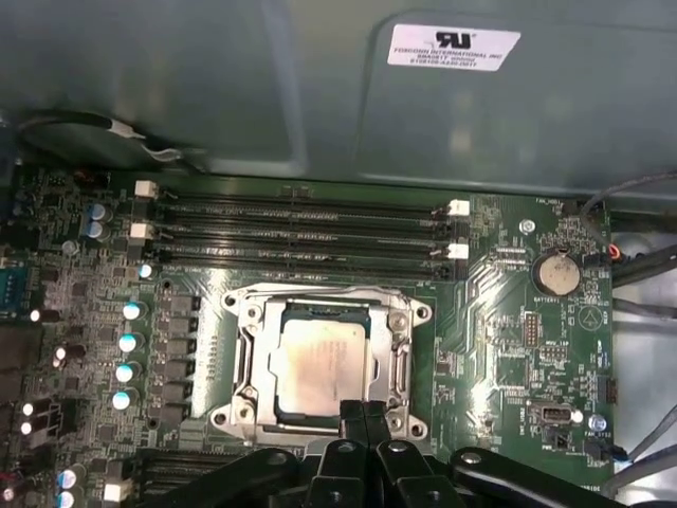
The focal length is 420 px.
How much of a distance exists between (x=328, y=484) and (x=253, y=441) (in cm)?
11.7

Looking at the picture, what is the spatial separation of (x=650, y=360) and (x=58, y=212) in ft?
1.033

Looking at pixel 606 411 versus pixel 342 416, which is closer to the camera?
pixel 342 416

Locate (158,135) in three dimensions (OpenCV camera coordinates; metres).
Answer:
(-0.076, -0.052, 0.178)

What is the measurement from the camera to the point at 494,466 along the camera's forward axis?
10.5cm

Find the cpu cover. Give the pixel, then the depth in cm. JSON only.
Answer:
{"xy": [251, 361], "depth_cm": 19.8}

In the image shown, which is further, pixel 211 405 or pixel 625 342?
pixel 625 342

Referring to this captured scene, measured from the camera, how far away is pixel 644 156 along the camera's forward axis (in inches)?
6.44

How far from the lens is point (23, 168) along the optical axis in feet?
0.692

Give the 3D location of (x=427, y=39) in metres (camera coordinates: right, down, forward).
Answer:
(0.022, -0.053, 0.102)

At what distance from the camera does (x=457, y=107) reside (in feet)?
0.441

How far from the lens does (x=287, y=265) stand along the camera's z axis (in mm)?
205

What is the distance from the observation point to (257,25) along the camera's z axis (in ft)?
0.339

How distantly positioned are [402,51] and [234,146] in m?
0.101

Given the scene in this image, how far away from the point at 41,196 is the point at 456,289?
0.213m

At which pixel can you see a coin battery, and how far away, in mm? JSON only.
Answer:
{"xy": [552, 271], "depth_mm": 204}

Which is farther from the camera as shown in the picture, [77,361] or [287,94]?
[77,361]

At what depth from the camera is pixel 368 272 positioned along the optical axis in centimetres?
20.6

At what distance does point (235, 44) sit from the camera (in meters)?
0.113
